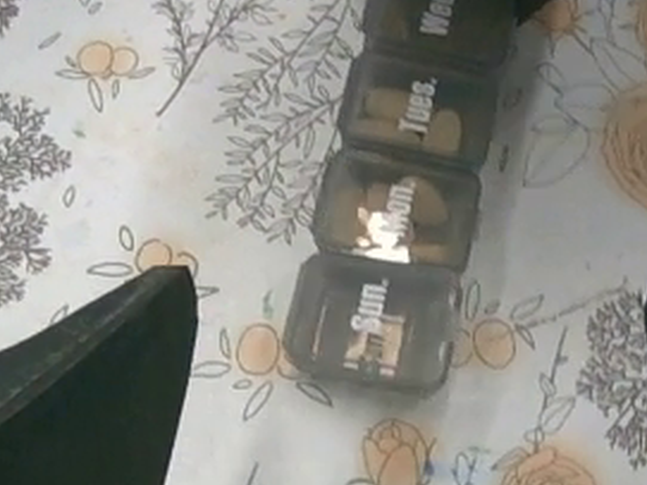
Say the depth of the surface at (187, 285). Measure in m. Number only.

0.151

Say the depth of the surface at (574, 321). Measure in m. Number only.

0.246

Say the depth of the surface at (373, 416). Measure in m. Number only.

0.239

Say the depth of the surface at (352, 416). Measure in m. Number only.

0.239

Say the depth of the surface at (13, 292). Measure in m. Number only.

0.248

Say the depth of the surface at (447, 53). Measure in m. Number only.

0.244

